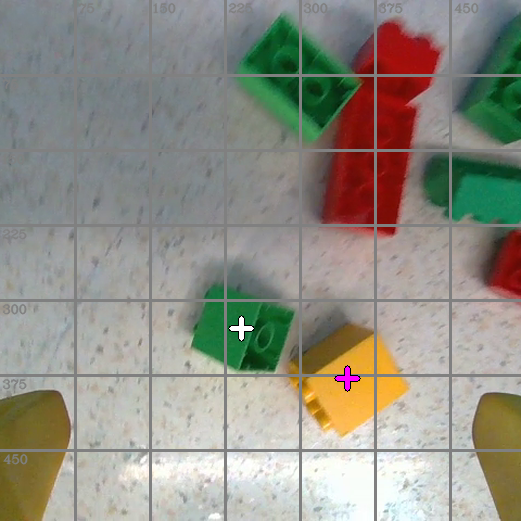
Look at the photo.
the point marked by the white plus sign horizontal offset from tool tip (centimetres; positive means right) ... -1.2
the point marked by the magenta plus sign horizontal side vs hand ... right
